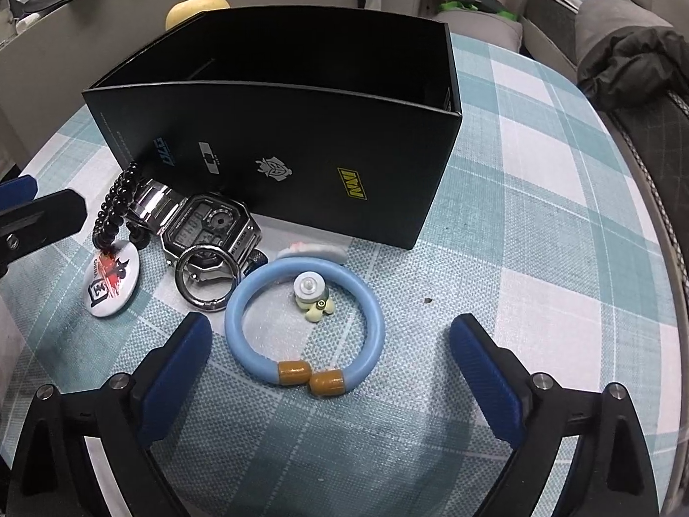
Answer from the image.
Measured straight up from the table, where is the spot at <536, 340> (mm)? 0mm
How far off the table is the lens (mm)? 117mm
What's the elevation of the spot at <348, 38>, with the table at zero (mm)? 52mm
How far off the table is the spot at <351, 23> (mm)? 63mm
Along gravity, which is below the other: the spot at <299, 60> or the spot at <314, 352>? The spot at <314, 352>
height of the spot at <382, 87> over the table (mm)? 19mm
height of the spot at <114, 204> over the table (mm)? 30mm
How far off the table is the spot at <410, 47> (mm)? 52mm
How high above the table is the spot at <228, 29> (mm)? 57mm
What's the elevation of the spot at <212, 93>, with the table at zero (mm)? 68mm
